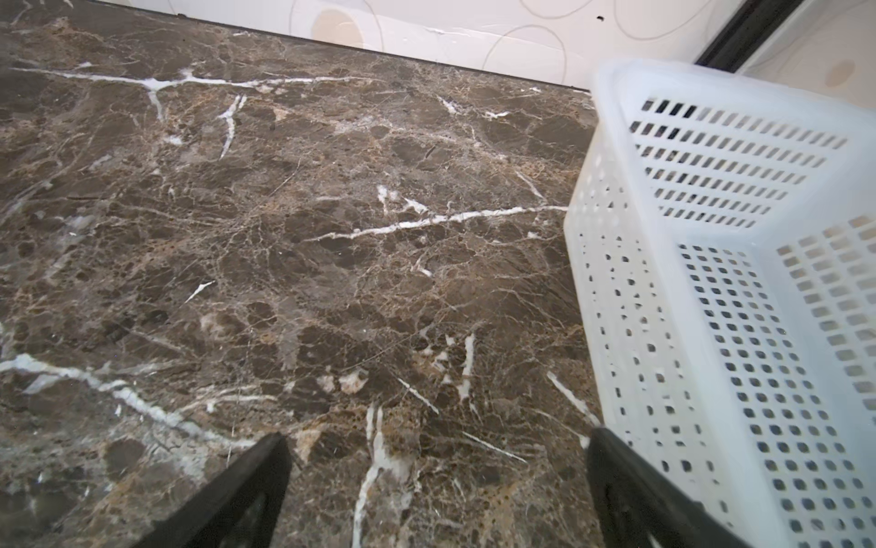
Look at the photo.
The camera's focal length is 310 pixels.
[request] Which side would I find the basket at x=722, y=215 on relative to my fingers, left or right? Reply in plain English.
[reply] Relative to the gripper, the basket at x=722, y=215 is on the right.
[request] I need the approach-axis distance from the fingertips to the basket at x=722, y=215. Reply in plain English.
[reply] Depth-wise, along the approach, the basket at x=722, y=215 lies in front of the fingers by 190 millimetres.
